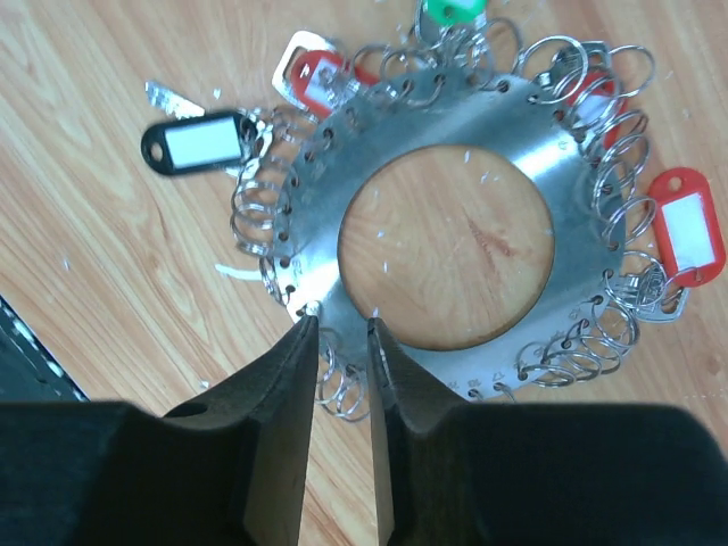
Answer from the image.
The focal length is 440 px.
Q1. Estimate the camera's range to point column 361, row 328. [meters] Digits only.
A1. 0.193

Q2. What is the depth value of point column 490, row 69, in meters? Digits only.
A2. 0.161

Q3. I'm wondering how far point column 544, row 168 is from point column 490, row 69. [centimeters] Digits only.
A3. 4.2

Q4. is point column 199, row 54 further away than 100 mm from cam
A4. yes

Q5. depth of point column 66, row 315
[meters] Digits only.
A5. 0.203

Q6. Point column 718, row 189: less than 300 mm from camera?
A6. yes

